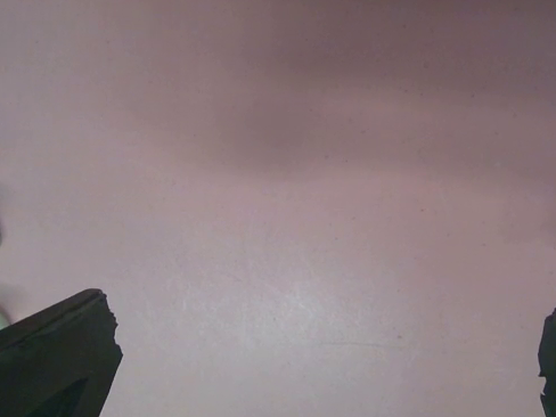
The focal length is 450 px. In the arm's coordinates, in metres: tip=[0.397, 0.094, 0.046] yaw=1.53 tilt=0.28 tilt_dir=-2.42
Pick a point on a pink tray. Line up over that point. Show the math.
Pink tray: pixel (332, 161)
Where the gripper would land: (354, 258)
Offset right in the picture ~ -0.006 m
Offset up in the picture ~ 0.028 m
Picture right, in the arm's axes = (cos(yaw), sin(yaw)) = (cos(1.53), sin(1.53)) = (0.041, 0.999)
Picture up, in the arm's axes = (-sin(yaw), cos(yaw)) = (-0.999, 0.041)
Move = offset right * picture right + offset up * picture up = -0.006 * (0.041, 0.999) + 0.028 * (-0.999, 0.041) = (-0.028, -0.005) m
Goal = tip + move = (0.397, 0.094) + (-0.028, -0.005) = (0.369, 0.089) m
Length of the move = sqrt((-0.028)**2 + (-0.005)**2) = 0.028 m
Lined up before moving (within 0.02 m)? 0.028 >= 0.02, so no
